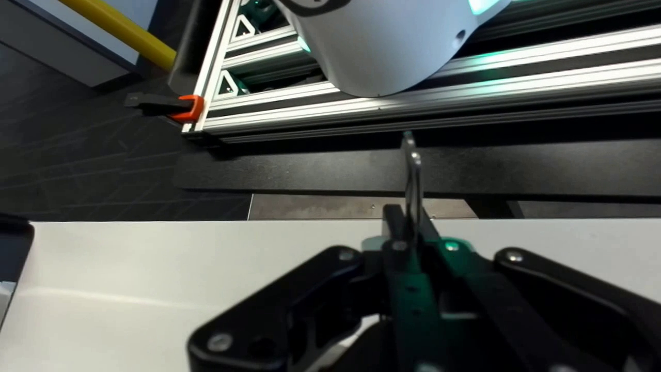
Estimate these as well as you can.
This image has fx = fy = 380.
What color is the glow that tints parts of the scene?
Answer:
Green, slightly teal
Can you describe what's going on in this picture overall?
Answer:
A black mechanical gripper is seen from above, over a white surface. Beyond it are silver metal rails with a rounded white piece of equipment on top, and a clamp is attached near the corner of the frame. Dark flooring is visible on the left.
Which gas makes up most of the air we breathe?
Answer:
Nitrogen
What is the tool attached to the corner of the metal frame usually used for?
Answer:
Holding things firmly in place
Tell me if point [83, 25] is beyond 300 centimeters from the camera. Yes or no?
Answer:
No.
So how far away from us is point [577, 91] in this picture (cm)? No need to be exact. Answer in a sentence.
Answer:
In this image, the depth of point [577, 91] is roughly 23 centimeters.
